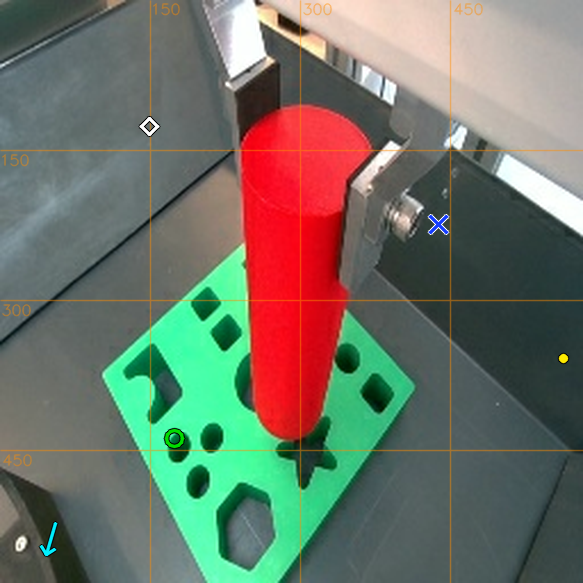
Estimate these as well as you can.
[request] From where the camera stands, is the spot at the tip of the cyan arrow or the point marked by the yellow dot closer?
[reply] spot at the tip of the cyan arrow
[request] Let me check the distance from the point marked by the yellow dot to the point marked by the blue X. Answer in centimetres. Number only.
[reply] 15
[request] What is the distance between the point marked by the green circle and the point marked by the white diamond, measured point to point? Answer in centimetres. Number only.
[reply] 34
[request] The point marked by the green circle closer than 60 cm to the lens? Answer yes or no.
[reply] Yes
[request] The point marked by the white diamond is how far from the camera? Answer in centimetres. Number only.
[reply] 51
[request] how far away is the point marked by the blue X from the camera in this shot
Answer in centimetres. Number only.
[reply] 38
